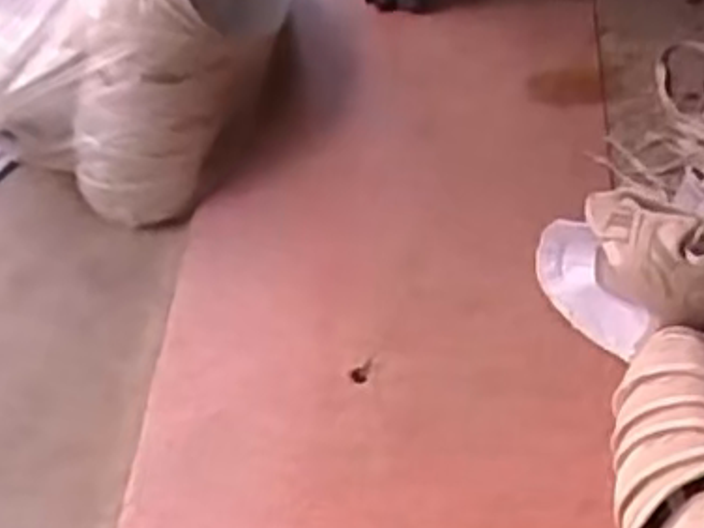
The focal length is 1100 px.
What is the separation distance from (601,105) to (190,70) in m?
0.511

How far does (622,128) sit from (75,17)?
2.151 feet

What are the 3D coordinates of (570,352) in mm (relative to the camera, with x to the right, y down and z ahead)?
(229, 94, 1138)

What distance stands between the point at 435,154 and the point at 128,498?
0.573 meters

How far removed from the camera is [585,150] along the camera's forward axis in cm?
133.2

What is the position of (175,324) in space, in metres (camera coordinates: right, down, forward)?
(-0.193, 0.068, 1.270)

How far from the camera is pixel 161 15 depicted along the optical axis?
127.6cm

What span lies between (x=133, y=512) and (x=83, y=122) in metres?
0.476

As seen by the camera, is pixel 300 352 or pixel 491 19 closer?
pixel 300 352

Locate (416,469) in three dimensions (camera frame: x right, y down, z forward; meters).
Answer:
(0.064, 0.198, 1.068)

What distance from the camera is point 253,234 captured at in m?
1.332

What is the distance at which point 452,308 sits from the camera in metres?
1.208

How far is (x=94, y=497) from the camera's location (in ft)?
3.728

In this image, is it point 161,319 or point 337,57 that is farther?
point 337,57

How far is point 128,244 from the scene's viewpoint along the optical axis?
1.367 meters

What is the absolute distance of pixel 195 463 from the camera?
1.121 m

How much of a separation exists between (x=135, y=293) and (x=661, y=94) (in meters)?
0.695

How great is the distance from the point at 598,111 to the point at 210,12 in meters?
0.491

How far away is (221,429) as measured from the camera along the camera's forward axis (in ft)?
3.747

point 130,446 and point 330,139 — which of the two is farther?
point 330,139

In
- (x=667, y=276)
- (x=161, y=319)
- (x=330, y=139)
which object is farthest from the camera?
(x=330, y=139)

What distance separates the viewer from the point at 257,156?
139.9cm

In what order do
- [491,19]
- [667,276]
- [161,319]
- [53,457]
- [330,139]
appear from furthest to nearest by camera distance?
[491,19] → [330,139] → [161,319] → [53,457] → [667,276]
